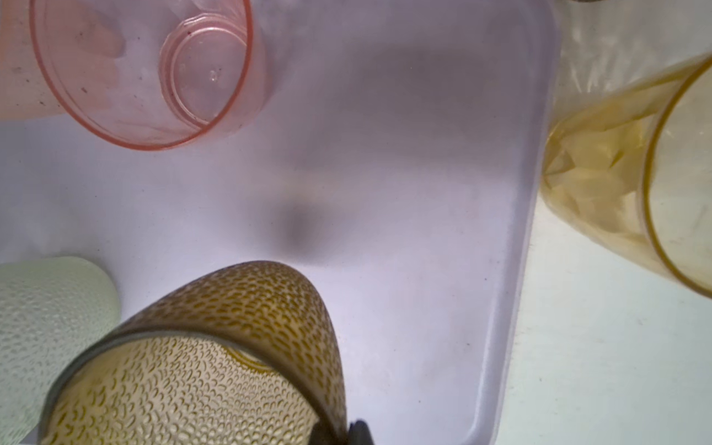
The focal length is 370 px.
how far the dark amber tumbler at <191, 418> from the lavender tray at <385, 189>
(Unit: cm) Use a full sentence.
From the dark amber tumbler at <191, 418> to the lavender tray at <385, 189> it is 13.6 centimeters.
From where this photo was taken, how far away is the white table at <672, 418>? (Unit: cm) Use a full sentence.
The white table at <672, 418> appears at a camera distance of 23.9 centimeters.
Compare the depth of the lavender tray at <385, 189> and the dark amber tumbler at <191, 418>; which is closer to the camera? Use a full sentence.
Between the lavender tray at <385, 189> and the dark amber tumbler at <191, 418>, the one more in the foreground is the dark amber tumbler.
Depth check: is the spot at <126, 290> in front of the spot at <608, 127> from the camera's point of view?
no
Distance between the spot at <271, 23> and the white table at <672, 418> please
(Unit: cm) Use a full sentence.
Measured in 3D, the distance from the spot at <271, 23> to the white table at <672, 418> is 32.4 centimeters.
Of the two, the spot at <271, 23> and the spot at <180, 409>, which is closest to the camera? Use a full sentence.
When the spot at <271, 23> and the spot at <180, 409> are compared by distance to the camera, the closer is the spot at <180, 409>.
